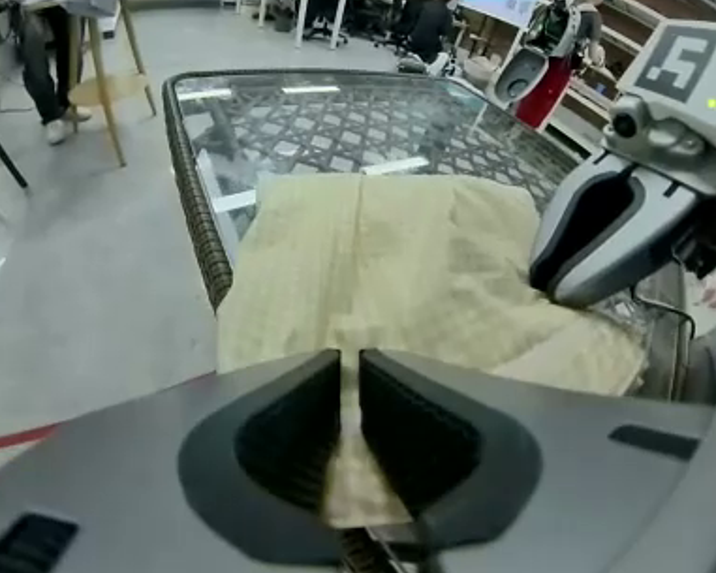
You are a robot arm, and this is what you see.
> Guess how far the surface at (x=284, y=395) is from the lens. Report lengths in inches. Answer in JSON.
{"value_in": 3.1}
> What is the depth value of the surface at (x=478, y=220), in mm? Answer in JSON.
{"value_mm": 191}
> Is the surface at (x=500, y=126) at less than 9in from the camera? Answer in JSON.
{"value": false}
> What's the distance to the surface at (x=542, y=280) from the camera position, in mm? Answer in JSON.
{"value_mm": 173}
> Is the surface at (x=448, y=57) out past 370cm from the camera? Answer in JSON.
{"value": false}
